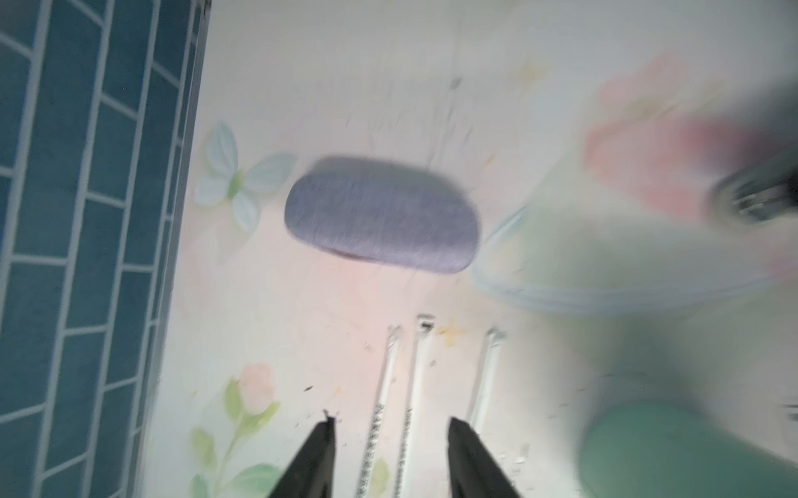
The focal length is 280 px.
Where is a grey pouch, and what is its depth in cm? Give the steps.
Position in the image: (379, 215)
Endpoints: (286, 203), (478, 235)
Span in pixels = sqrt((478 - 286)**2 + (235 - 203)**2) = 195 px
True span ~ 15.9 cm
Depth = focal length * true span / span in pixels = 280 * 15.9 / 195 = 22.8 cm
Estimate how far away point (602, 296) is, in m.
0.219
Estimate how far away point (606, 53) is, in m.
0.229
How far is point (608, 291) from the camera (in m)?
0.218
